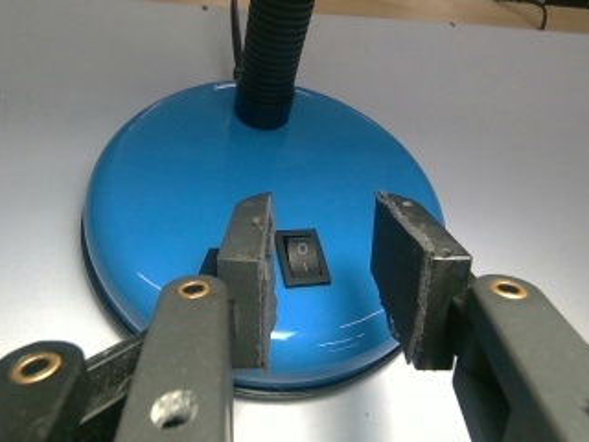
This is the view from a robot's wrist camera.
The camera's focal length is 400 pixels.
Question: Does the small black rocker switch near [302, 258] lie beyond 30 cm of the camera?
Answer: No

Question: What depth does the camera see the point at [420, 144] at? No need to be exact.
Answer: 22 cm

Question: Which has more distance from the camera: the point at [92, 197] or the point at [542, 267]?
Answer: The point at [542, 267]

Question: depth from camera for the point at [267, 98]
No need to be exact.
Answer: 16 cm

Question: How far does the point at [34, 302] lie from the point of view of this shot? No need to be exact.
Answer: 13 cm

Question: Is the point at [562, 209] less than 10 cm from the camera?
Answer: No

